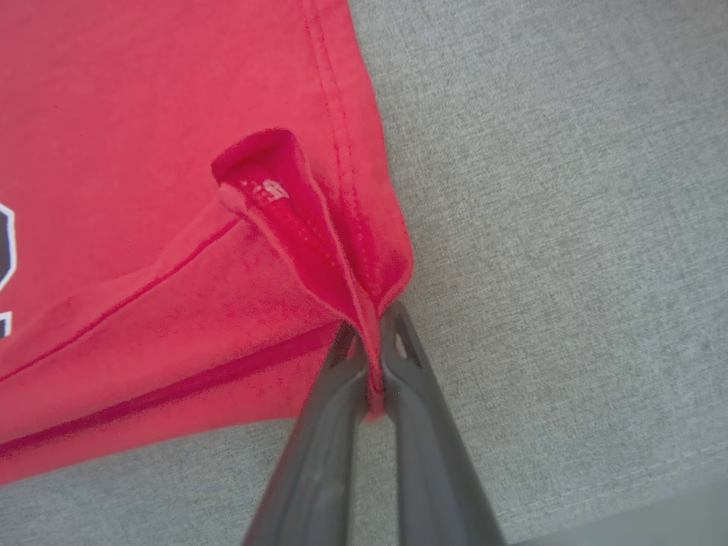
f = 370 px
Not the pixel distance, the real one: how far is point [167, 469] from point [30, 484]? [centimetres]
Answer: 5.9
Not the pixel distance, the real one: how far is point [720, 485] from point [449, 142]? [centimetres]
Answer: 14.9
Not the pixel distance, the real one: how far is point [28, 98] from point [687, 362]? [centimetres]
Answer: 27.4
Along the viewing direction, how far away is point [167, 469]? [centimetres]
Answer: 13.2
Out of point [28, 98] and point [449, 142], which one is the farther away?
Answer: point [28, 98]
